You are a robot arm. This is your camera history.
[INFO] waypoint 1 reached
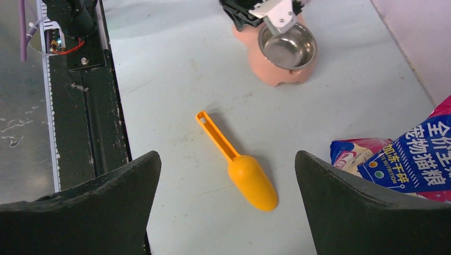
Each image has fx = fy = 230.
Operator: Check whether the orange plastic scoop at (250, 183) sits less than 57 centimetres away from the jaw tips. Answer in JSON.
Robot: {"value": true}
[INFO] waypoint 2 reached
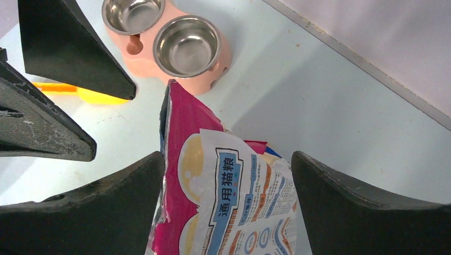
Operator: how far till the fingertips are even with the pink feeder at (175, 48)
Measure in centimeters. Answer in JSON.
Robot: {"value_cm": 35.2}
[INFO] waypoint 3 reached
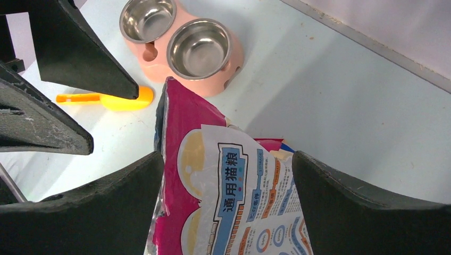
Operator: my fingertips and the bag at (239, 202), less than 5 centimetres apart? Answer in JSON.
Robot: {"value": false}
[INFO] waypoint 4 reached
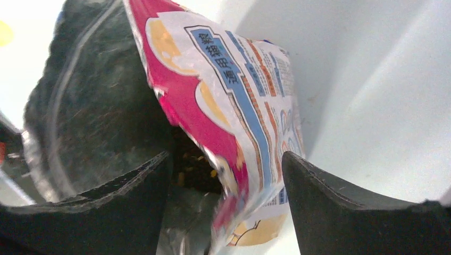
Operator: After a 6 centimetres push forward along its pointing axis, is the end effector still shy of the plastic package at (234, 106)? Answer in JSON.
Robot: {"value": false}
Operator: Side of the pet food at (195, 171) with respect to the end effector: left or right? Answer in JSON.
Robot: {"value": "left"}
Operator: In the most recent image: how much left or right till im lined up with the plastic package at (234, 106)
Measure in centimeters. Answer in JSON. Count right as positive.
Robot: {"right_cm": 0.6}
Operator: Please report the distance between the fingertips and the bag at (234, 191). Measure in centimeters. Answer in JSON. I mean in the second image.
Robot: {"value_cm": 6.6}
